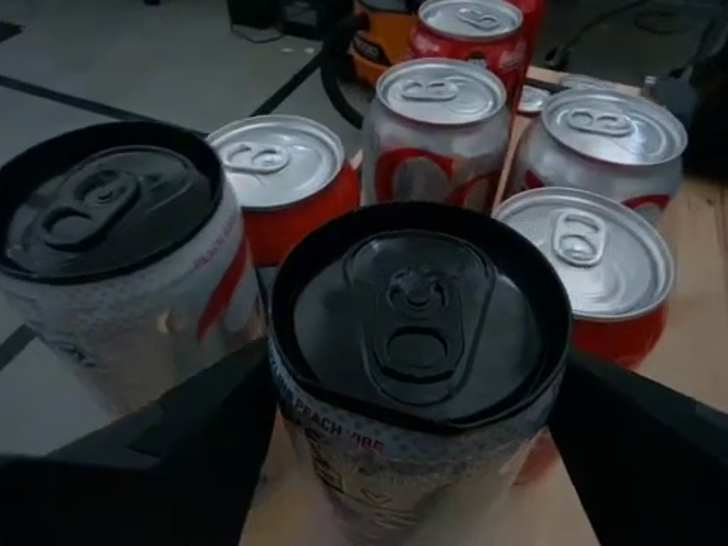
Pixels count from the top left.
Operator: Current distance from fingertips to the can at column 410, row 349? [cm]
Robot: 2.6
